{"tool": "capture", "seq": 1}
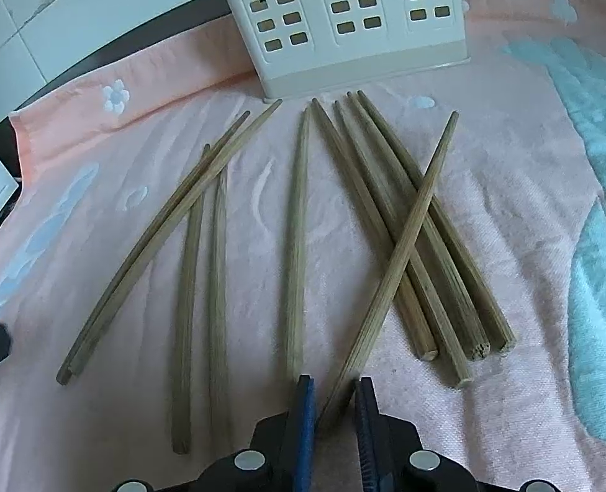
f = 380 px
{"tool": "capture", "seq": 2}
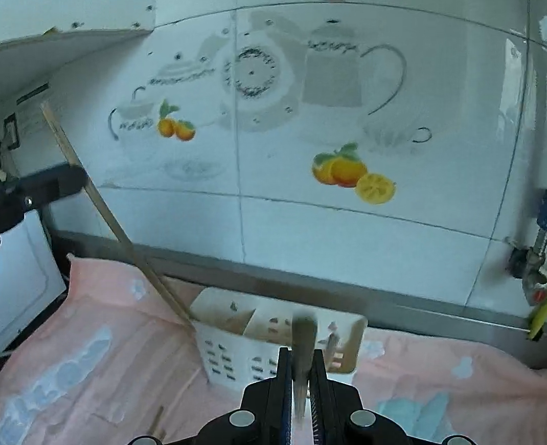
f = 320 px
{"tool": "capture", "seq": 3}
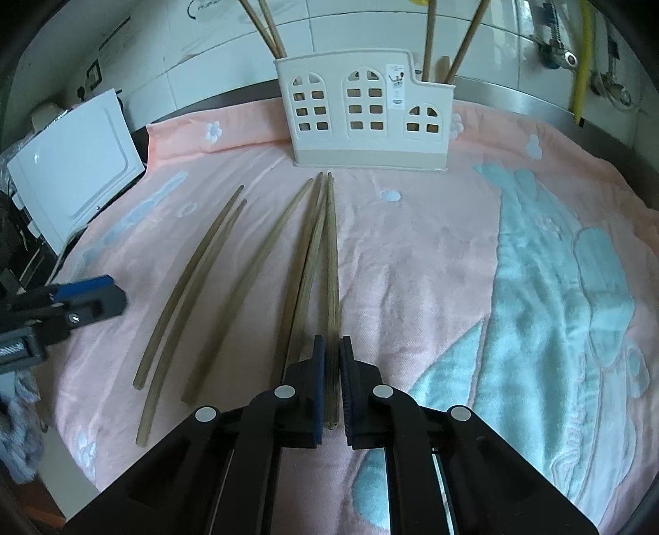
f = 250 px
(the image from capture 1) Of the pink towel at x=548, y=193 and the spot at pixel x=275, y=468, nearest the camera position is the spot at pixel x=275, y=468.
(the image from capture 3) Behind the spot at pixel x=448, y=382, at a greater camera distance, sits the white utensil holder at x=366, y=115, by 115 millimetres.
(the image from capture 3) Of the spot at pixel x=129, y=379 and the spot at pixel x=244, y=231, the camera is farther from the spot at pixel x=244, y=231.
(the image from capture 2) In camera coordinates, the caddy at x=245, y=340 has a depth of 304 millimetres.
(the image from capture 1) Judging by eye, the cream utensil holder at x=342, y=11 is 266 millimetres from the camera.
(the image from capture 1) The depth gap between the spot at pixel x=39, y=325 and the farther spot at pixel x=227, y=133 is 90 millimetres.
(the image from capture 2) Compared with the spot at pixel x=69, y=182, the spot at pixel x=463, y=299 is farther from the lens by 206 millimetres.
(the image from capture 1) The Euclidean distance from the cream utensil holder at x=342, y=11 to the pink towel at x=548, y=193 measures 214 millimetres.
